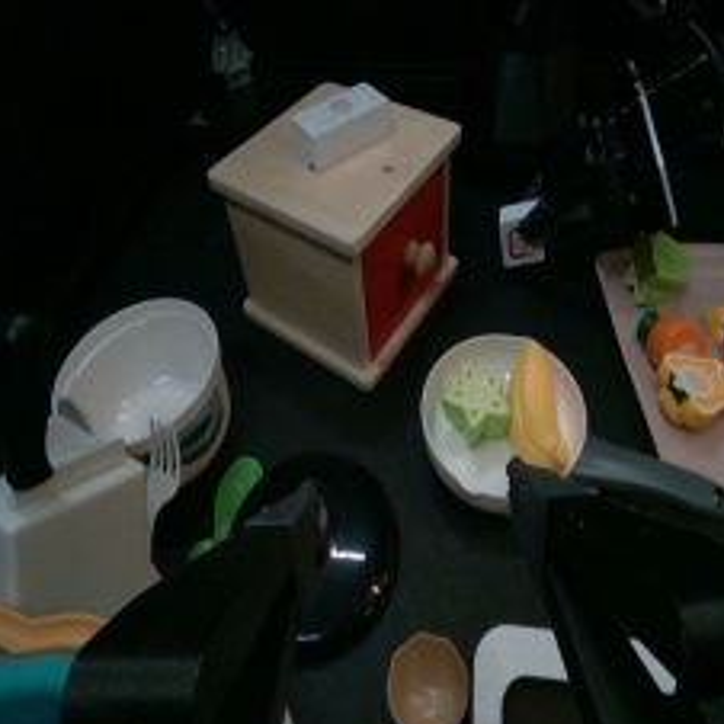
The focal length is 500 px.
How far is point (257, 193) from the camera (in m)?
0.375
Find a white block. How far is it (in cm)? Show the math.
Location: (350, 120)
Endpoints: (300, 146), (388, 101)
Apparent span = √((388 - 300)² + (146 - 101)²) = 99 px
Physical span ≈ 7.7 cm
Distance from the camera = focal length × physical span / apparent span = 500 × 7.7 / 99 = 38.9 cm
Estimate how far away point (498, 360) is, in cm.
39.7
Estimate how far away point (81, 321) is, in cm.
48.2
